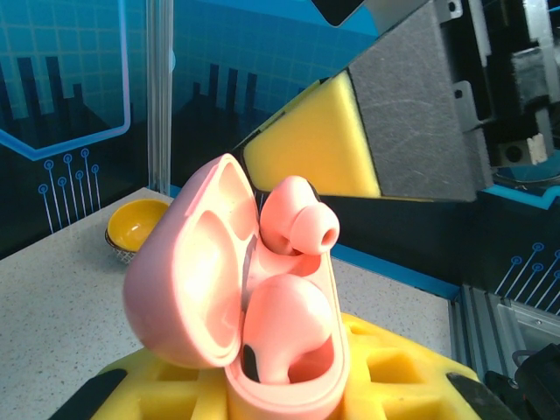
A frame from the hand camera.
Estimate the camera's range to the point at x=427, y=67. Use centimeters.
9.5cm
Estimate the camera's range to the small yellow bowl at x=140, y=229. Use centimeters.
58.5cm
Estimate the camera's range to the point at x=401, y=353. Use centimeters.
6.6cm
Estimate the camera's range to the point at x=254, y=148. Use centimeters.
10.7cm
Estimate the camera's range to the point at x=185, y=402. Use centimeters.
5.5cm
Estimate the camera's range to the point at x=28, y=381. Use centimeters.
38.8cm
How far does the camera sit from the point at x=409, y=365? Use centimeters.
6.3cm
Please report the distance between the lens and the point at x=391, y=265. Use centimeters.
71.8cm
